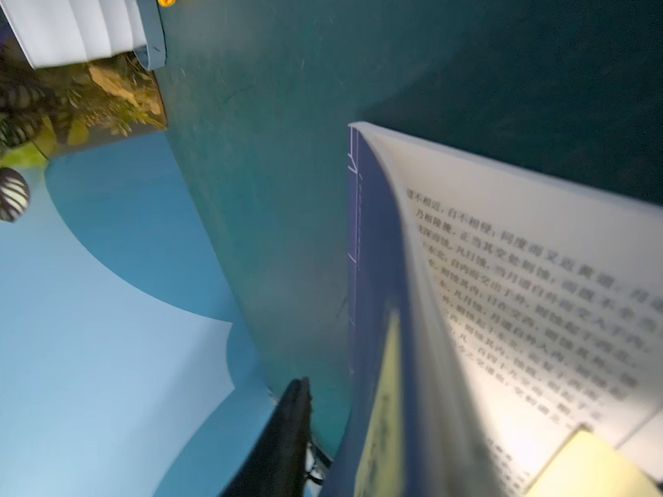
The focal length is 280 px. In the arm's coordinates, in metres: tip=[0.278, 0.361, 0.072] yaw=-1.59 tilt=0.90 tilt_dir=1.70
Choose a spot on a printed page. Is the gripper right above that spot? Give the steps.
Printed page: at (590, 286)
Where the gripper would land: (446, 313)
Gap right in the image ≈ 0.037 m
Gap up in the image ≈ 0.042 m
Image right, in the arm's axes = (cos(yaw), sin(yaw)) = (cos(-1.59), sin(-1.59)) = (-0.019, -1.000)
Image up, in the arm's axes = (-sin(yaw), cos(yaw)) = (1.000, -0.019)
Move = gap right * image right + gap up * image up = 0.037 * (-0.019, -1.000) + 0.042 * (1.000, -0.019) = (0.041, -0.038) m
Target = tip + move = (0.278, 0.361) + (0.041, -0.038) = (0.319, 0.323) m
Distance to move = sqrt(0.041^2 + (-0.038)^2) = 0.056 m
Lined up (within 0.02 m)? 0.056 >= 0.02, so no
